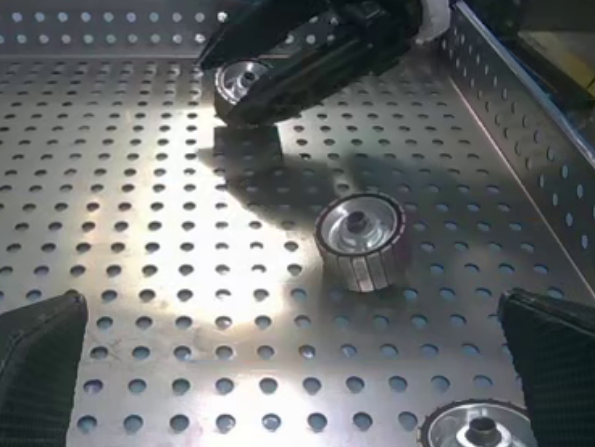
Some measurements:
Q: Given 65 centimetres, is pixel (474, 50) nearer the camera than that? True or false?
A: true
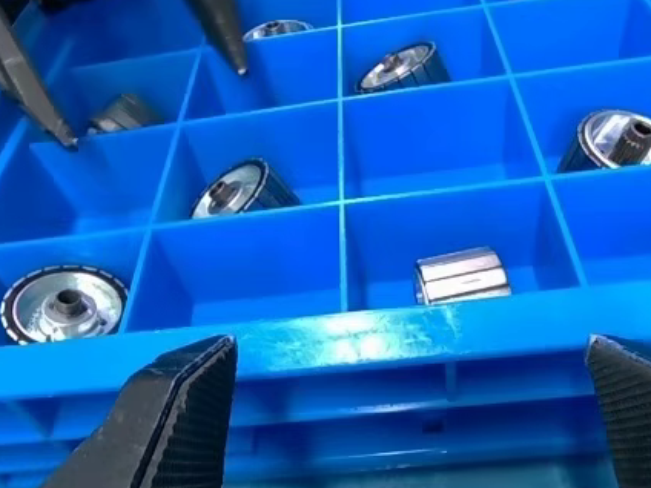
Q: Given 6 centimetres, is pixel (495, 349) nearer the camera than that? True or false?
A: false
